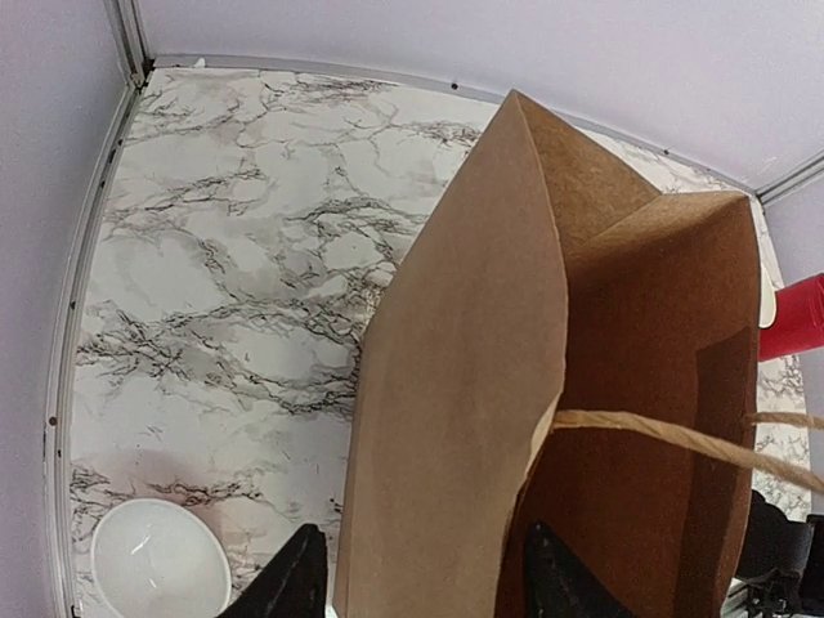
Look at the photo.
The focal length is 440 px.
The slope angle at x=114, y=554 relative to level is 47 degrees.
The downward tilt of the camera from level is 67 degrees.
